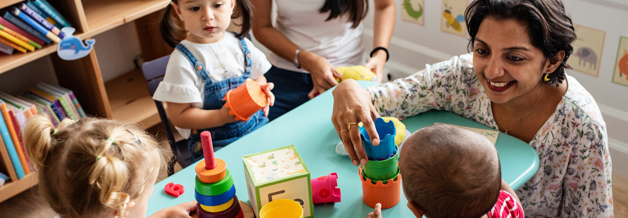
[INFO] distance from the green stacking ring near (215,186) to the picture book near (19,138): 1.19 m
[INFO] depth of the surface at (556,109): 1.65 m
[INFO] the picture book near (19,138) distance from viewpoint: 2.34 m
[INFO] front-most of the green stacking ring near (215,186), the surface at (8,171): the green stacking ring near (215,186)
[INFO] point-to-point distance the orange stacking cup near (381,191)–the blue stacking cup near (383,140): 0.11 m
